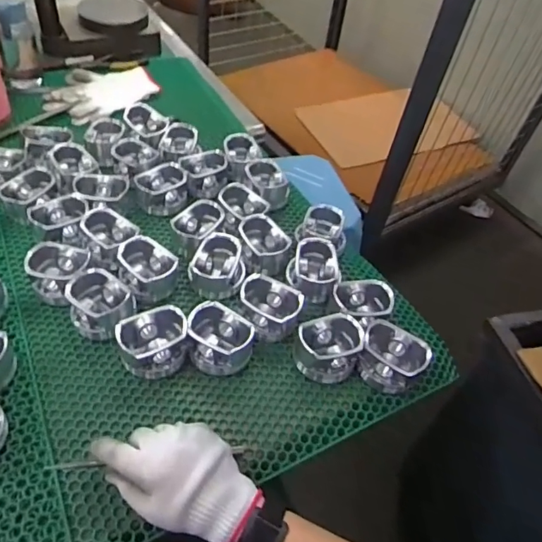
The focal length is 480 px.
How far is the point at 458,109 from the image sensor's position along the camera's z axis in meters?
1.23

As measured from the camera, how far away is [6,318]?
58.0cm

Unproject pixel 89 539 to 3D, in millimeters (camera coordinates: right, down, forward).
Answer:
(-163, 242, 436)

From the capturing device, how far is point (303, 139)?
5.446 ft

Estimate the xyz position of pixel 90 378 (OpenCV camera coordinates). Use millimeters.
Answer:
(-202, 120, 542)

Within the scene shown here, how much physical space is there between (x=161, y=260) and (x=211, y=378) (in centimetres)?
17.1

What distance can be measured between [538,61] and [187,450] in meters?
1.35

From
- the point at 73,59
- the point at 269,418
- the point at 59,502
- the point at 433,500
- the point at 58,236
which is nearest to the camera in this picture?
the point at 59,502

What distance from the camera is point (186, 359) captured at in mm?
564

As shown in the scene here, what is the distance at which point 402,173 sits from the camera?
4.331ft

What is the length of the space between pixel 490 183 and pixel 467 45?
2.784 ft

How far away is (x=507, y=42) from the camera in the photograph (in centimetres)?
112.9

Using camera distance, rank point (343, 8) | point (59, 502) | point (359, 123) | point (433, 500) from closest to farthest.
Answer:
point (59, 502), point (433, 500), point (359, 123), point (343, 8)

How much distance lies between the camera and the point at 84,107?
0.89m

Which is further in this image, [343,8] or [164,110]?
[343,8]

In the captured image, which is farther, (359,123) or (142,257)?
(359,123)

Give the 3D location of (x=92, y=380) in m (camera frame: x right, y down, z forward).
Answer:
(-0.200, 0.122, 0.541)

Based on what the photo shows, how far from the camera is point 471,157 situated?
149.3 cm

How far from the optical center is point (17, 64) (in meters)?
0.83

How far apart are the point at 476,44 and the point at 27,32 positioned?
0.91m

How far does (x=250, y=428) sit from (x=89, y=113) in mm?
655

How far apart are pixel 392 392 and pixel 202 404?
227mm

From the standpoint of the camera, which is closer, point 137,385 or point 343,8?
point 137,385
